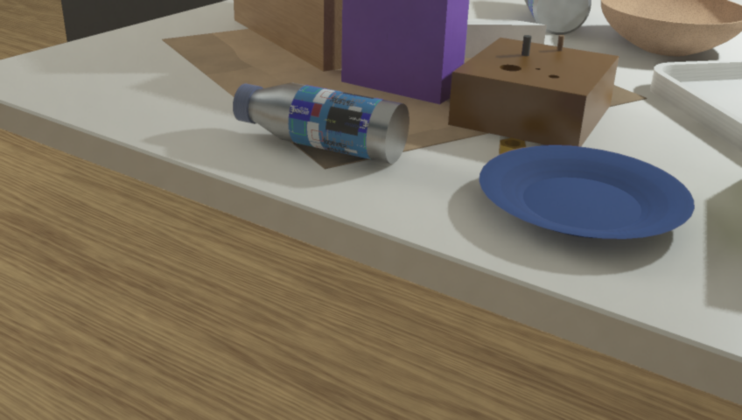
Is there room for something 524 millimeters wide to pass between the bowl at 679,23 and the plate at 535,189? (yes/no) no
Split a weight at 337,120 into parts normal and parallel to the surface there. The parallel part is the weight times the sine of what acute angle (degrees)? 64
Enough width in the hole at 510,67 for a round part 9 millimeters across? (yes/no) yes
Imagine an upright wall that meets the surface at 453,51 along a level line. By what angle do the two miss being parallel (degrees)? 0
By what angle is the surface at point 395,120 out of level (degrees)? 89
